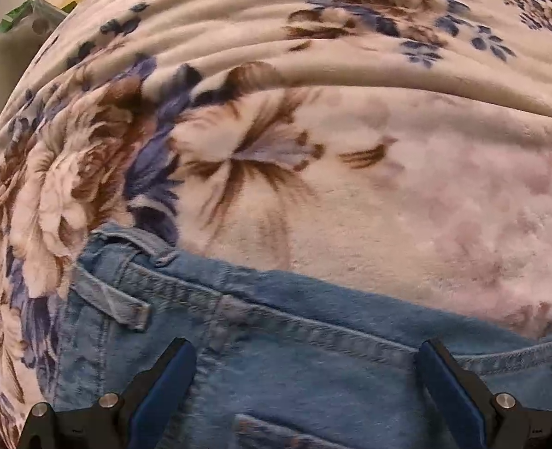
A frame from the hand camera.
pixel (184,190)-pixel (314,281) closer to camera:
pixel (314,281)
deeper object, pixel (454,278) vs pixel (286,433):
pixel (454,278)
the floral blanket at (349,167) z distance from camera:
14 centimeters
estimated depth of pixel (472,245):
12 centimeters
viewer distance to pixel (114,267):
12 centimeters
